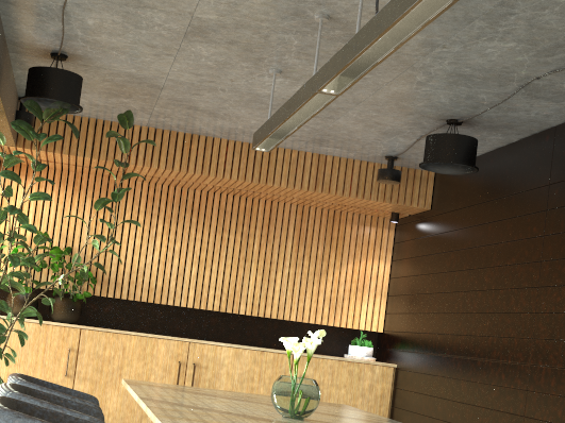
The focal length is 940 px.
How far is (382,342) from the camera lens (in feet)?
38.5

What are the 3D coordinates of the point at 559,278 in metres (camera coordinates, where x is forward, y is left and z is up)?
(7.82, -2.24, -0.56)

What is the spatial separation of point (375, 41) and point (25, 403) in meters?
2.49

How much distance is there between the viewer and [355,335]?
1188 centimetres

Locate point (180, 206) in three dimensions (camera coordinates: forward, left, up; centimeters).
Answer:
(1136, 123, 6)

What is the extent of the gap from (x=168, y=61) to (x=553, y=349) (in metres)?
3.87

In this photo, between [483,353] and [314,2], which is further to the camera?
[483,353]

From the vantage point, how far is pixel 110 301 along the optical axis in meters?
11.2

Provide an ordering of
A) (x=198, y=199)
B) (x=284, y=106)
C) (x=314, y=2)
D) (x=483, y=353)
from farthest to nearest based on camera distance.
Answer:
(x=198, y=199) > (x=483, y=353) > (x=284, y=106) > (x=314, y=2)

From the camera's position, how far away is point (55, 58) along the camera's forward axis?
7851 mm

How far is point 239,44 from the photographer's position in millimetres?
7029

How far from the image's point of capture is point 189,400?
5886 mm

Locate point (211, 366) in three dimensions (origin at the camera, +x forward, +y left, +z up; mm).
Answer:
(10621, 810, -1762)

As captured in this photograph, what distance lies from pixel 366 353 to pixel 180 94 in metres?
4.35

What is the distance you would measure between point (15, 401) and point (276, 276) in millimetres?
7117

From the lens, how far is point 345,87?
221 inches

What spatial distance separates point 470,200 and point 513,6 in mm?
4214

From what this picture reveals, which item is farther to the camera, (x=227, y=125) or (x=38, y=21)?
(x=227, y=125)

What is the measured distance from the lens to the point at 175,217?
446 inches

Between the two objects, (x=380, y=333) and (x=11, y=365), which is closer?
(x=11, y=365)

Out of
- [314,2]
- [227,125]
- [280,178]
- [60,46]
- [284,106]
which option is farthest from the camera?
[280,178]

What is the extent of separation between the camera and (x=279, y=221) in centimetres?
1161

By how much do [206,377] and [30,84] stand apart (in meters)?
4.33
